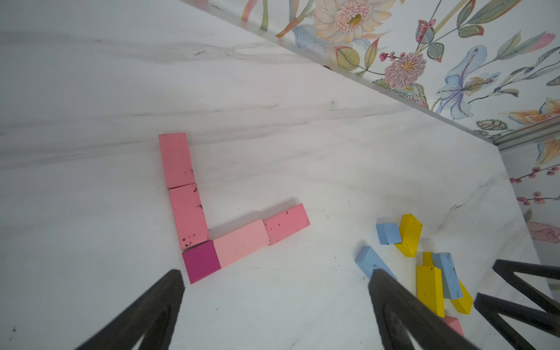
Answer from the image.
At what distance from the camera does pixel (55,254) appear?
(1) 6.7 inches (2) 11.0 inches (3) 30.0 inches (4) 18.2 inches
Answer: 1
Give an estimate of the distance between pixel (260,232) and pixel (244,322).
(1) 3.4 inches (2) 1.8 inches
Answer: 1
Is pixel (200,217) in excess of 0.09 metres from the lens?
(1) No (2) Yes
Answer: 2
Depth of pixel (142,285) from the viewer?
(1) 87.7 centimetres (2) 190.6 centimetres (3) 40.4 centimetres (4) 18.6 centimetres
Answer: 4
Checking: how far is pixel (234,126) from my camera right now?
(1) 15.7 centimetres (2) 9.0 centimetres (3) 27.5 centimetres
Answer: 3
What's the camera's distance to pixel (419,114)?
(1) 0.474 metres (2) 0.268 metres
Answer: 1
